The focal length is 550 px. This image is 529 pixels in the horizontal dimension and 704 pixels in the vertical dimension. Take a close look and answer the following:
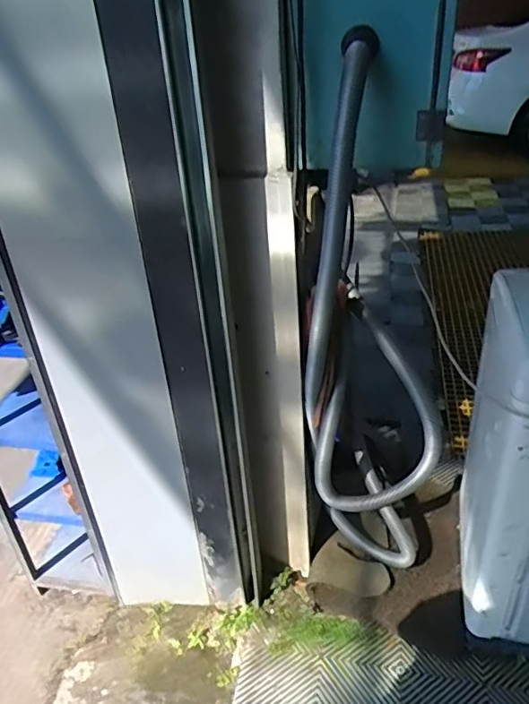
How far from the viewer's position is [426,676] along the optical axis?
1.34 meters

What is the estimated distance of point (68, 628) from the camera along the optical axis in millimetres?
1580

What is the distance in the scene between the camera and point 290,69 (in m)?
0.99

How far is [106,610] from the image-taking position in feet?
5.24

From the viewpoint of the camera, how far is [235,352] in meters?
1.22

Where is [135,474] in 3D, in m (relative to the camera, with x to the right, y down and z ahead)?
(-0.351, 0.334, 1.509)

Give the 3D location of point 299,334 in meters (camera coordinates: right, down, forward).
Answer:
(0.077, -0.038, 1.203)

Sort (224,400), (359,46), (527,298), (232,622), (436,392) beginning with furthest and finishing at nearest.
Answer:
(436,392) → (232,622) → (224,400) → (527,298) → (359,46)

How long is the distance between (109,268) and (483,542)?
991 millimetres

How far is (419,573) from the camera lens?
62.80 inches

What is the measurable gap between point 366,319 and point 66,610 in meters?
1.22

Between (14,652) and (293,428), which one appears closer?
(293,428)

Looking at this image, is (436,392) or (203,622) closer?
(203,622)

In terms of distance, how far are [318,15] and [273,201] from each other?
1.063 ft

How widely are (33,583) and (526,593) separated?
1356 mm

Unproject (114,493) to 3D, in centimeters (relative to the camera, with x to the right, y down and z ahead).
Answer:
(-41.2, 39.0, 151.8)

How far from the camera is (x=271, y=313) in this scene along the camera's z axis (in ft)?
3.85

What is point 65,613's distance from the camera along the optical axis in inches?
63.49

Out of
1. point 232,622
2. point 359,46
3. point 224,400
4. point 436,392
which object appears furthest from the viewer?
point 436,392

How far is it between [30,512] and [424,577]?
1.11 metres

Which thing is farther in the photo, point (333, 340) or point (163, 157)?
point (333, 340)

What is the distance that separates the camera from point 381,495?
143.6cm

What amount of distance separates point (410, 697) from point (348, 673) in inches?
5.95
